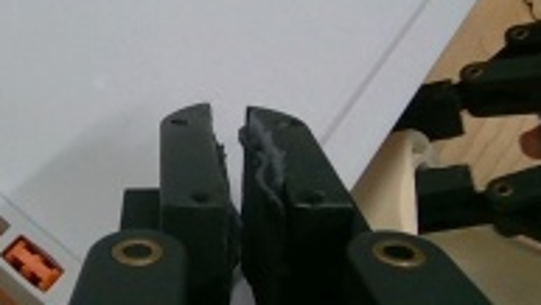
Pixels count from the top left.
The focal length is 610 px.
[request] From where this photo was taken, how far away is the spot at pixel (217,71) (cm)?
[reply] 12.7
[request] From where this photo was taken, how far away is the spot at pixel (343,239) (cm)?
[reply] 8.2
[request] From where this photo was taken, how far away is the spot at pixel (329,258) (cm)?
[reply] 8.2
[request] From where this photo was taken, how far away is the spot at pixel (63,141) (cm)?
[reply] 10.8
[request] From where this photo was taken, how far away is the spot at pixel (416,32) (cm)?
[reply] 14.6
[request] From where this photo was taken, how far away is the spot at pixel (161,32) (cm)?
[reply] 12.8
